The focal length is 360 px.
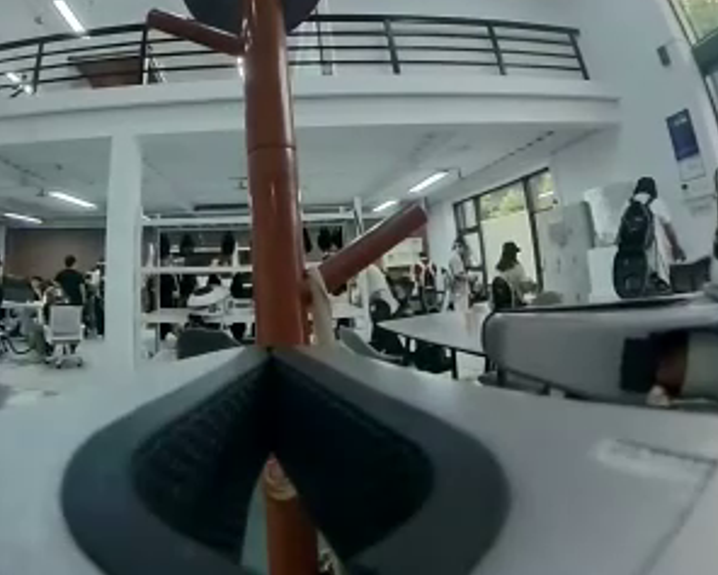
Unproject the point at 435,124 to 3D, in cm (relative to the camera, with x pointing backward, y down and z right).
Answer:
(-331.7, -148.7, 78.4)

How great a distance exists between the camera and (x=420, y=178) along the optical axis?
509.9cm

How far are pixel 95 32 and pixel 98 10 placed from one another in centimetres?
142.2

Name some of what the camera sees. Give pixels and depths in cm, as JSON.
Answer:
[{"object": "pole", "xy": [270, 90], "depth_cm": 20.8}]

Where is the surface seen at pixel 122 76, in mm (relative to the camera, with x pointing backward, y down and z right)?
(-2553, -1925, -2190)

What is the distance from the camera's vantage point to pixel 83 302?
12.328 feet

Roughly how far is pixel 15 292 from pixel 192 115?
344.8 cm

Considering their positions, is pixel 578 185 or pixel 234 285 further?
pixel 578 185

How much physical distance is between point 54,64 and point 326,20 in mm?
2988

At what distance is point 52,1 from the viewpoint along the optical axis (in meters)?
2.65

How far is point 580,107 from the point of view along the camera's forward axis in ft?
12.22

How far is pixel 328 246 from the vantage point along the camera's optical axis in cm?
359.0

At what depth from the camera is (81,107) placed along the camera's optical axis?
230.1 centimetres

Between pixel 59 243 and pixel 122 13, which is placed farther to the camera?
pixel 59 243

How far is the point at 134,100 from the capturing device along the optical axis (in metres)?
2.44

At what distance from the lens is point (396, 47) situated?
130.26 inches

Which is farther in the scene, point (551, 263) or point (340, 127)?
point (551, 263)

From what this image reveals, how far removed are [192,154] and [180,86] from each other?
2.465 feet
